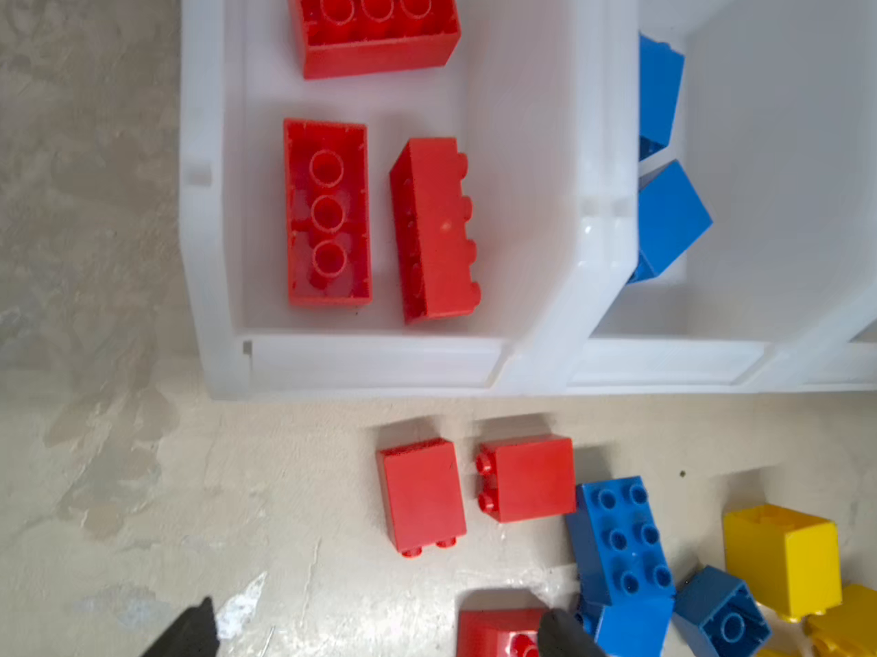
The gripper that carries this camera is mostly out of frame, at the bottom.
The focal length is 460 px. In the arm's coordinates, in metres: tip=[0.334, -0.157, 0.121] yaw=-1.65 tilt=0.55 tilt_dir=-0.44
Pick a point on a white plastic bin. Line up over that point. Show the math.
White plastic bin: pixel (532, 94)
Where the gripper would land: (322, 513)
Gap right in the picture ≈ 0.066 m
Gap up in the picture ≈ 0.145 m
Picture right, in the arm's axes = (cos(yaw), sin(yaw)) = (cos(-1.65), sin(-1.65)) = (-0.079, -0.997)
Picture up, in the arm's axes = (-sin(yaw), cos(yaw)) = (0.997, -0.079)
Move = gap right * picture right + gap up * picture up = 0.066 * (-0.079, -0.997) + 0.145 * (0.997, -0.079) = (0.139, -0.077) m
Target = tip + move = (0.334, -0.157) + (0.139, -0.077) = (0.473, -0.234) m
Distance to move = sqrt(0.139^2 + (-0.077)^2) = 0.159 m
Lined up before the move (within 0.02 m)? 0.159 >= 0.02, so no
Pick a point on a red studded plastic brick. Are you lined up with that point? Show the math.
Red studded plastic brick: pixel (321, 145)
Where the gripper would land: (322, 513)
Gap right in the picture ≈ -0.003 m
Gap up in the picture ≈ 0.138 m
Picture right, in the arm's axes = (cos(yaw), sin(yaw)) = (cos(-1.65), sin(-1.65)) = (-0.079, -0.997)
Picture up, in the arm's axes = (-sin(yaw), cos(yaw)) = (0.997, -0.079)
Move = gap right * picture right + gap up * picture up = -0.003 * (-0.079, -0.997) + 0.138 * (0.997, -0.079) = (0.138, -0.008) m
Target = tip + move = (0.334, -0.157) + (0.138, -0.008) = (0.472, -0.165) m
Distance to move = sqrt(0.138^2 + (-0.008)^2) = 0.138 m
Lined up (within 0.02 m)? 0.138 >= 0.02, so no
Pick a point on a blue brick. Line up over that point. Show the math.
Blue brick: pixel (724, 628)
Where the gripper would land: (322, 513)
Gap right in the picture ≈ 0.198 m
Gap up in the picture ≈ -0.061 m
Picture right, in the arm's axes = (cos(yaw), sin(yaw)) = (cos(-1.65), sin(-1.65)) = (-0.079, -0.997)
Picture up, in the arm's axes = (-sin(yaw), cos(yaw)) = (0.997, -0.079)
Move = gap right * picture right + gap up * picture up = 0.198 * (-0.079, -0.997) + (-0.061) * (0.997, -0.079) = (-0.076, -0.193) m
Target = tip + move = (0.334, -0.157) + (-0.076, -0.193) = (0.258, -0.350) m
Distance to move = sqrt((-0.076)^2 + (-0.193)^2) = 0.207 m
Lined up before the move (within 0.02 m)? 0.207 >= 0.02, so no
